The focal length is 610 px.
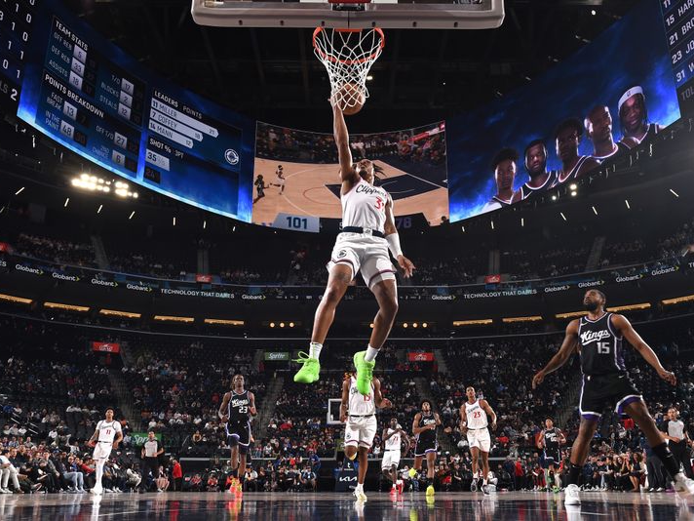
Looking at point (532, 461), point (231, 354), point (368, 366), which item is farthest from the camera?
point (231, 354)

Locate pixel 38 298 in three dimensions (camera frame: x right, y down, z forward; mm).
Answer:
(-17079, 2078, 34053)

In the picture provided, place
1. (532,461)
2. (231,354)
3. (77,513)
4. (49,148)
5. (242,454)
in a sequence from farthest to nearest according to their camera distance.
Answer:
1. (231,354)
2. (49,148)
3. (532,461)
4. (242,454)
5. (77,513)

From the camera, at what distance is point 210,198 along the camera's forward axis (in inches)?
1176

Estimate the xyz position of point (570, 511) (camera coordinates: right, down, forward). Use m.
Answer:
(2.16, 2.42, 5.82)

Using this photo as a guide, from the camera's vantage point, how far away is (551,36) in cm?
3215

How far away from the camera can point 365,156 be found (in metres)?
33.8

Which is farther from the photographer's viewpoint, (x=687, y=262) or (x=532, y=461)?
(x=687, y=262)

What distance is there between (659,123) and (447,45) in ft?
41.0

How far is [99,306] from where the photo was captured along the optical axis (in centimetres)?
3600

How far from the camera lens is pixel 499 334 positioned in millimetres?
37808

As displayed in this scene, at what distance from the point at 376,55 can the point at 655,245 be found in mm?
31292

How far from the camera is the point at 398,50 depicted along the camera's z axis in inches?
1195

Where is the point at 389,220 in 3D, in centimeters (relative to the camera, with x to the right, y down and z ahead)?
(51, -47, 728)

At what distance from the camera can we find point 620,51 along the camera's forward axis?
84.6ft

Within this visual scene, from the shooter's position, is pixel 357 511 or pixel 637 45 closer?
pixel 357 511

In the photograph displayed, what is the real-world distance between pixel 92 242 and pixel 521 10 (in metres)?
27.7

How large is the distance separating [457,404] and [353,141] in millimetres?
15503

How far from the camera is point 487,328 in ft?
127

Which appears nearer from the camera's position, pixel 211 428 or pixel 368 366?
pixel 368 366

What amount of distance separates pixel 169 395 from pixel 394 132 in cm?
1866

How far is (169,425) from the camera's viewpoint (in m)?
29.4

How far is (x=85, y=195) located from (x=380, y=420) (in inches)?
792
